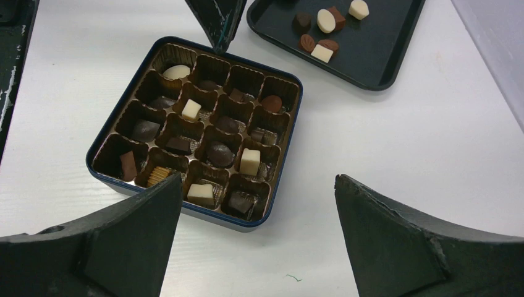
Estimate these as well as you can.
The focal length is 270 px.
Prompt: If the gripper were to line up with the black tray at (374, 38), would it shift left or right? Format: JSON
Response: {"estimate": "right"}

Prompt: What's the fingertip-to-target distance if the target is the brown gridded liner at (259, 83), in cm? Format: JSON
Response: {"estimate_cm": 20.8}

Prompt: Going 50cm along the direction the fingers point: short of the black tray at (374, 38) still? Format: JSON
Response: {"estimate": false}

